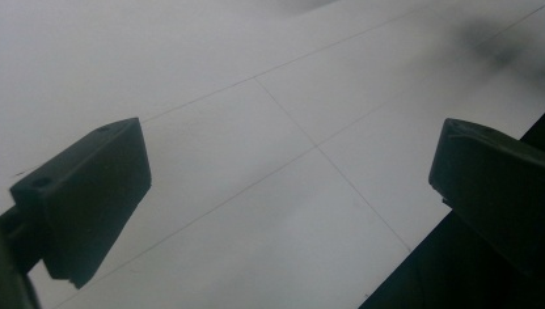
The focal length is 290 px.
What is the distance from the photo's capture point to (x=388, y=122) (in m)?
0.27

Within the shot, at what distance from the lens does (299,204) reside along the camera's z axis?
21.4 centimetres

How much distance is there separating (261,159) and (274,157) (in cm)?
1.1

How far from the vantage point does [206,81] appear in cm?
26.2

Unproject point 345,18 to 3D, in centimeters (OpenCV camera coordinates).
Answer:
(9.0, -16.9, 35.3)

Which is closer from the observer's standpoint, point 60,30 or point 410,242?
point 410,242

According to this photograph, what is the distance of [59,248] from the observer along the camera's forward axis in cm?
5.7

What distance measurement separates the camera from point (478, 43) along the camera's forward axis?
37.6cm

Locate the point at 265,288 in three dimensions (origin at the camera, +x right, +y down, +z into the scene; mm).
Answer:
(-5, 86, 181)

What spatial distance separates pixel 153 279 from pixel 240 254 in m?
0.05

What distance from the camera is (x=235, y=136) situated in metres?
0.24

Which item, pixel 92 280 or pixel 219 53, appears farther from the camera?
pixel 219 53

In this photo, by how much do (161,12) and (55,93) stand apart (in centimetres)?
13.9

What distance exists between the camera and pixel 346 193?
0.23m

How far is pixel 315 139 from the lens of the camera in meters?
0.25

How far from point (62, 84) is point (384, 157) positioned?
11.08 inches

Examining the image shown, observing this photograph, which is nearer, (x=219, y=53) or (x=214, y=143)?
(x=214, y=143)

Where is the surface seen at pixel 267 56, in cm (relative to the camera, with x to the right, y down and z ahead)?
(-0.5, -10.1, 29.4)

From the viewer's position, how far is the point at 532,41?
0.40 m

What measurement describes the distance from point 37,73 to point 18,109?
38 millimetres

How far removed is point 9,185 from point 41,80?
0.314 ft

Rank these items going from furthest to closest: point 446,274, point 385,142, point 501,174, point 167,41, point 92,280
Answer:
1. point 167,41
2. point 385,142
3. point 446,274
4. point 92,280
5. point 501,174

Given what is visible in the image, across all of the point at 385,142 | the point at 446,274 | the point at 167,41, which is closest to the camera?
the point at 446,274
